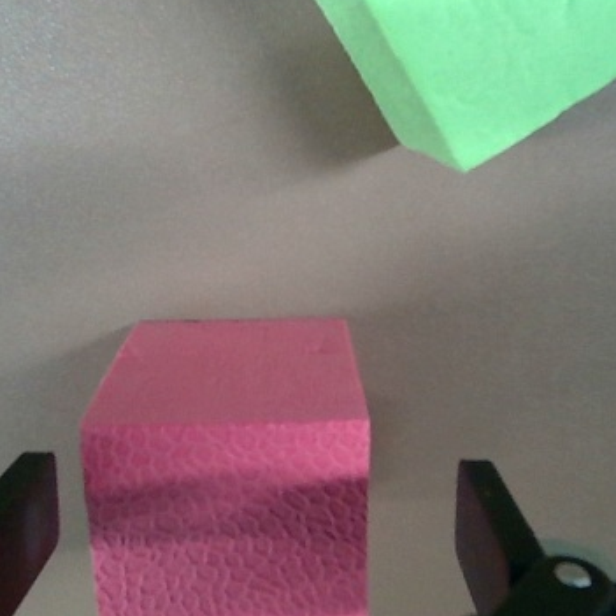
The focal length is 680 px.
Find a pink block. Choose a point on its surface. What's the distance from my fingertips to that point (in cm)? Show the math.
Where the fingertips would meet: pixel (257, 494), depth ~ 16.4 cm
Pink block: pixel (227, 427), depth ~ 13.6 cm
Ahead = object depth - fingertip depth = 13.6 - 16.4 = -2.8 cm
Right of the fingertips ~ -0.4 cm
Down from the fingertips ~ -2.4 cm
Distance = sqrt(ahead**2 + right**2 + down**2) = sqrt((-2.8)**2 + (-0.4)**2 + (-2.4)**2) = 3.7 cm
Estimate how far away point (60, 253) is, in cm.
18.9
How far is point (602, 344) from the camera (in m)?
0.20
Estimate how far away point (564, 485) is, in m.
0.21
